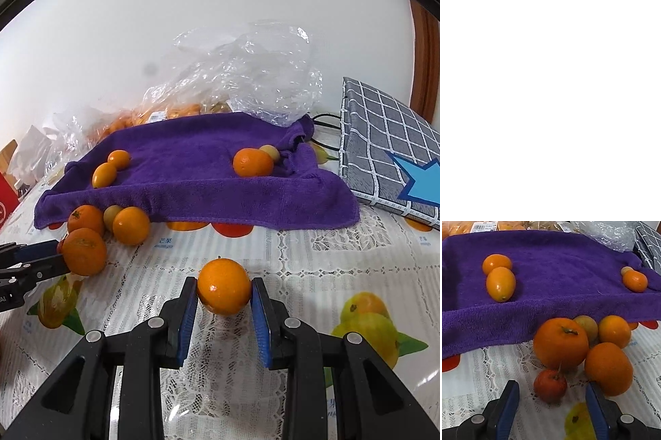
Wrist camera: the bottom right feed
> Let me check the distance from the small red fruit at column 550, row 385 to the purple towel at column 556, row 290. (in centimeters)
13.2 cm
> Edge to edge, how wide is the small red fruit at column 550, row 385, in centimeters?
2.3 cm
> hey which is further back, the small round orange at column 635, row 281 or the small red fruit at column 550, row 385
the small round orange
